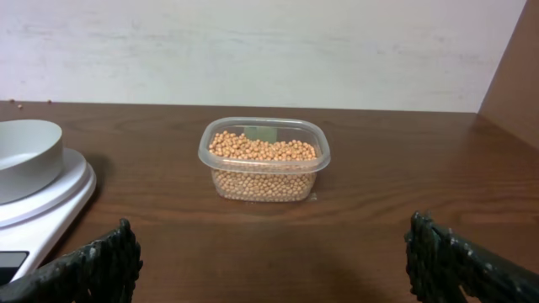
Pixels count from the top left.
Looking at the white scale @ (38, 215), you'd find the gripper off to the right in this shot.
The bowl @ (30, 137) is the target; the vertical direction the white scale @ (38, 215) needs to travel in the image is up.
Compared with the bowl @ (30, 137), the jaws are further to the right in the image.
